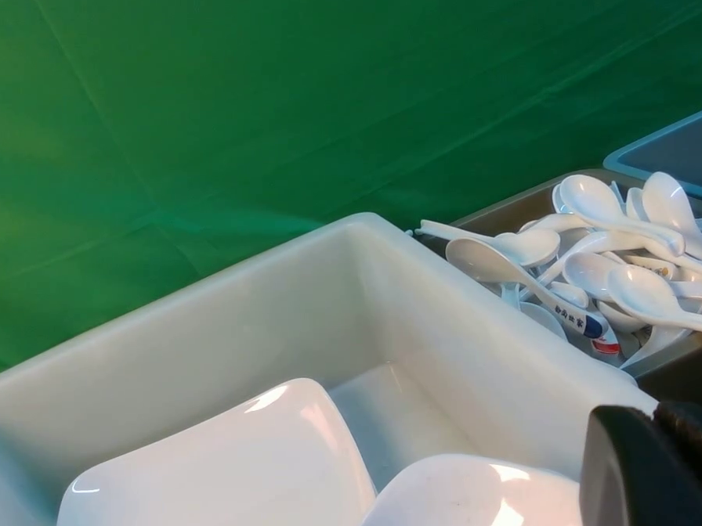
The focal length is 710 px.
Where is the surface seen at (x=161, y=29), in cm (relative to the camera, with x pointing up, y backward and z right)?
(18.4, -56.6, -14.8)

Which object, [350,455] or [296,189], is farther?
[296,189]

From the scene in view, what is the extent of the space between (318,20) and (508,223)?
264 millimetres

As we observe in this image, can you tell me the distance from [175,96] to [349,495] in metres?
0.345

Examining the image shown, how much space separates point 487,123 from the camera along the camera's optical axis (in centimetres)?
69.4

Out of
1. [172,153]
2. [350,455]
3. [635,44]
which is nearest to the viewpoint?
[350,455]

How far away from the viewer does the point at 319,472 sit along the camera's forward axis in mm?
531

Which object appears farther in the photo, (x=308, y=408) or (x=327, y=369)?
(x=327, y=369)

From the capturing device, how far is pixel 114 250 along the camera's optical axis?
0.610m

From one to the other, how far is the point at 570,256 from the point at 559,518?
0.278 m

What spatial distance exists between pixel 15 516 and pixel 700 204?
608 millimetres

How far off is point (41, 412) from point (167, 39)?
322mm

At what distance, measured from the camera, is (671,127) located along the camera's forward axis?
2.443ft

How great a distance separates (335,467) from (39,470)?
26.5 cm

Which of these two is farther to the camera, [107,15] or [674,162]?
[674,162]

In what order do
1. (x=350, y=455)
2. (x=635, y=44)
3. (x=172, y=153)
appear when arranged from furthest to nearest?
(x=635, y=44)
(x=172, y=153)
(x=350, y=455)

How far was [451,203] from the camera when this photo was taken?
70.9 cm

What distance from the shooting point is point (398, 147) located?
671 mm

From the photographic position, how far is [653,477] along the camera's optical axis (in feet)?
0.304

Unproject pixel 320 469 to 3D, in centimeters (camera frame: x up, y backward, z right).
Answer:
(-15.7, -53.4, -2.3)

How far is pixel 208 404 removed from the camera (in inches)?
25.09

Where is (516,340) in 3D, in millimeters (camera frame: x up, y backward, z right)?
(-45, -413, 97)

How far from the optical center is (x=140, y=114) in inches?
22.91
